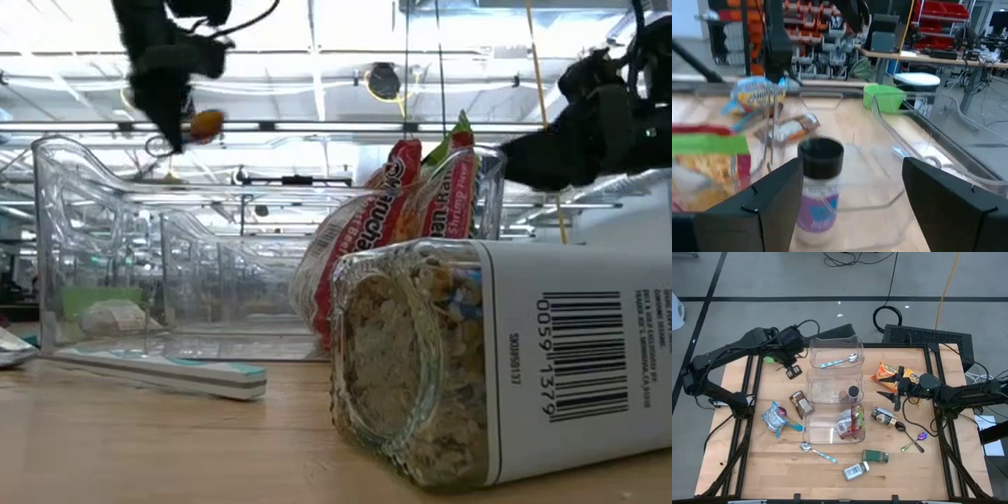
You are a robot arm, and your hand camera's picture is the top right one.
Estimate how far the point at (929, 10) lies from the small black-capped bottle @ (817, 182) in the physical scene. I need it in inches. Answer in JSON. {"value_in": 199.9}
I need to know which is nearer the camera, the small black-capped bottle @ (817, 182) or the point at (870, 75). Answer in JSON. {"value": "small black-capped bottle @ (817, 182)"}
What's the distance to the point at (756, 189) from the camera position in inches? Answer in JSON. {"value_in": 2.7}
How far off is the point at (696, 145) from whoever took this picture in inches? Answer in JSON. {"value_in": 6.6}
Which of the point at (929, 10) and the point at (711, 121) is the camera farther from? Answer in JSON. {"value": "point at (929, 10)"}
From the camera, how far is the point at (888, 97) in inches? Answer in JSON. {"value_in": 26.2}
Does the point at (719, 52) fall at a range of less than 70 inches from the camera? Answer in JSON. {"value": false}
